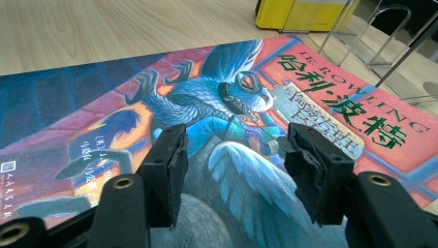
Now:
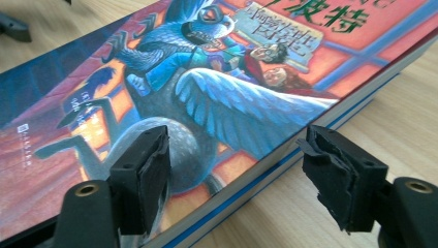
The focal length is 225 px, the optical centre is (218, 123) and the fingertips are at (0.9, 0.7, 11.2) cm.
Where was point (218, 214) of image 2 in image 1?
out of view
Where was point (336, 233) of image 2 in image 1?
out of view
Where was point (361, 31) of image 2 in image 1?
[401, 151]
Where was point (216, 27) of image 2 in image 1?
[255, 99]
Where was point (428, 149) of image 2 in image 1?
out of view
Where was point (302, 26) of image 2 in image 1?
[341, 126]
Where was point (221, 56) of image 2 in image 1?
[259, 134]
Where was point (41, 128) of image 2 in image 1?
[34, 173]
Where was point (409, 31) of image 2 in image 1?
out of view
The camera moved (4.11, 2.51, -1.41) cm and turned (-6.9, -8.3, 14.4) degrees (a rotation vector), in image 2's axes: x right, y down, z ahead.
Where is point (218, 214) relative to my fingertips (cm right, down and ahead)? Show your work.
In image 1: out of view, so can't triangulate
Estimated depth ≈ 11.0 cm
Right of the camera = (x - centre x) × depth / focal length = (218 - 218) × 11.0 / 225 = 0.0 cm
Down from the camera = (y - centre y) × depth / focal length = (214 - 123) × 11.0 / 225 = 4.4 cm
From the fingertips = (right, down, depth) - fingertips = (0.0, 4.4, 11.0) - (0.9, 0.7, 11.2) = (-0.9, 3.7, -0.2) cm
Between the fingers? no
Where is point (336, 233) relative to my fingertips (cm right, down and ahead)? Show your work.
In image 1: out of view, so can't triangulate
Estimated depth ≈ 12.8 cm
Right of the camera = (x - centre x) × depth / focal length = (336 - 218) × 12.8 / 225 = 6.7 cm
Down from the camera = (y - centre y) × depth / focal length = (233 - 123) × 12.8 / 225 = 6.3 cm
From the fingertips = (right, down, depth) - fingertips = (6.7, 6.3, 12.8) - (0.9, 0.7, 11.2) = (5.8, 5.6, 1.6) cm
Between the fingers? no
